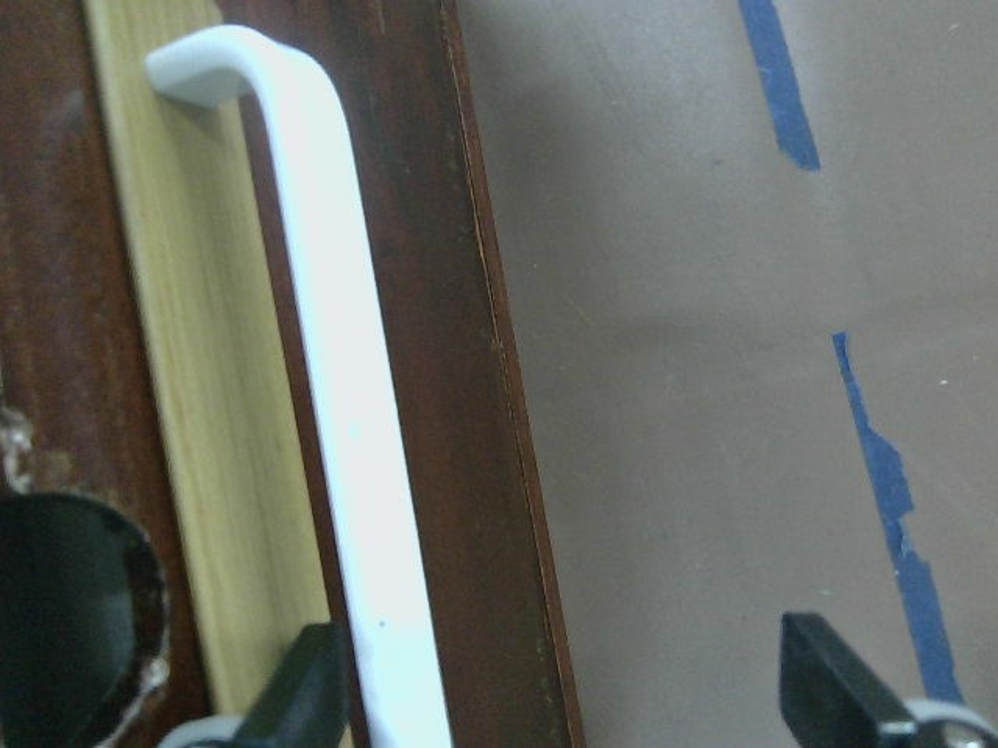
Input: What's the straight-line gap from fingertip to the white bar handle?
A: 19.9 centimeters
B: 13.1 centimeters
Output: B
